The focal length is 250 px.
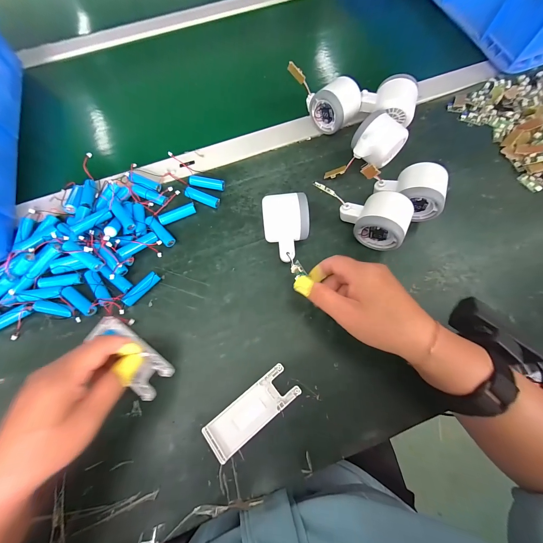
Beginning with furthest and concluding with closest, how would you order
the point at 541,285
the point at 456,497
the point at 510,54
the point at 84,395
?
the point at 456,497 → the point at 510,54 → the point at 541,285 → the point at 84,395

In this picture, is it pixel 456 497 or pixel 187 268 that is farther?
pixel 456 497

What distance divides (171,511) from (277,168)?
43.3cm

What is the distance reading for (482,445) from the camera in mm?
234

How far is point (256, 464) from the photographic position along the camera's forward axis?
260mm

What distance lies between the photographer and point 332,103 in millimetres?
353

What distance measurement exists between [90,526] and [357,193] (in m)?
0.49

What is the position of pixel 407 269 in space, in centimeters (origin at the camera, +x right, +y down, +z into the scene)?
(18.0, -0.2, 33.1)

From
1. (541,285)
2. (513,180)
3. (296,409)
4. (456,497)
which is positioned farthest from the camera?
(456,497)

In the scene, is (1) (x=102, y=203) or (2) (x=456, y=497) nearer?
(1) (x=102, y=203)

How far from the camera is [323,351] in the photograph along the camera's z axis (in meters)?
0.30

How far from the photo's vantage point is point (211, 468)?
262 millimetres

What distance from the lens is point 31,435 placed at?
0.597 feet

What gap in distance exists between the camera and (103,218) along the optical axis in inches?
13.41

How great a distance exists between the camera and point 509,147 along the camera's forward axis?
37.7 cm

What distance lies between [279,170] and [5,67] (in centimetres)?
46.5

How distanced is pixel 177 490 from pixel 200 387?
9.8 cm

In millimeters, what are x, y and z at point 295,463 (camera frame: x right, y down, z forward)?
(25, 200, 260)

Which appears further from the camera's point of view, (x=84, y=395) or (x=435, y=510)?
(x=435, y=510)

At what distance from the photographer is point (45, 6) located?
2.550ft

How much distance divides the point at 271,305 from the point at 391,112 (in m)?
0.33

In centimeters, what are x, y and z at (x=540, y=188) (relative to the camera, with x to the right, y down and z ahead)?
(38.0, -11.7, 35.3)

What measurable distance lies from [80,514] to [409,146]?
24.37 inches
